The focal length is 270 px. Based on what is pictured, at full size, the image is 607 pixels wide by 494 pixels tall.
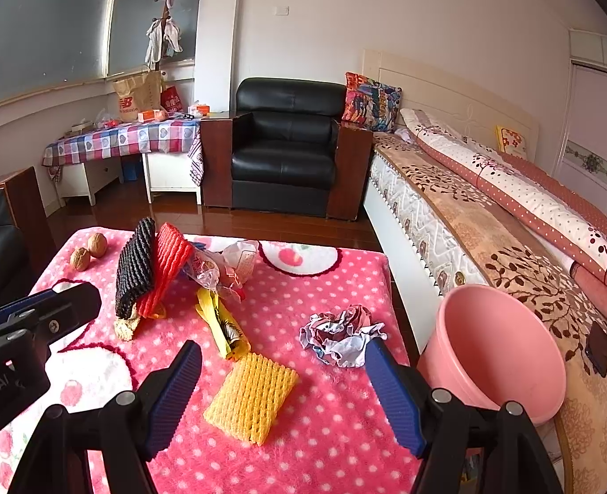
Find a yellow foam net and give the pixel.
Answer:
[252, 398]

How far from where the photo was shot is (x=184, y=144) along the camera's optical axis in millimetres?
1358

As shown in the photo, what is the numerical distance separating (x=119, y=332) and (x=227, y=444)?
0.168 m

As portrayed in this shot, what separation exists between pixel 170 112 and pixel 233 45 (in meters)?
0.700

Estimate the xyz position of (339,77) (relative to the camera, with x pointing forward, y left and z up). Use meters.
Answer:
(1.728, -0.284, 1.259)

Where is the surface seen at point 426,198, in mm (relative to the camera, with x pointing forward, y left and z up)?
(792, -388, 159)

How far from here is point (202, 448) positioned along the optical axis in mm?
163

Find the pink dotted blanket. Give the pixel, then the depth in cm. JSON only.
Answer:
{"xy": [287, 482], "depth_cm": 15.0}

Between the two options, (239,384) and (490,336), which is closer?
(239,384)

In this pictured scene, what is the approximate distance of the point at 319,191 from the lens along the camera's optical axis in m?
1.484

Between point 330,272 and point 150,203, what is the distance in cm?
164.5

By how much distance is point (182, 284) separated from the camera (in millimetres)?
322

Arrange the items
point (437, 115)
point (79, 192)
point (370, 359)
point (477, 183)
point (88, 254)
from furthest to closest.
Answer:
point (437, 115), point (79, 192), point (477, 183), point (88, 254), point (370, 359)

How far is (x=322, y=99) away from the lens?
166.4cm

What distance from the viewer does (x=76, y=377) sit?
18.1 cm

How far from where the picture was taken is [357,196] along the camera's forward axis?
150.5 cm

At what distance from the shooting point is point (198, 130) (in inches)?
51.40

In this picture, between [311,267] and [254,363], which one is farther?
[311,267]

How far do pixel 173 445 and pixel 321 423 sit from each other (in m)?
0.129
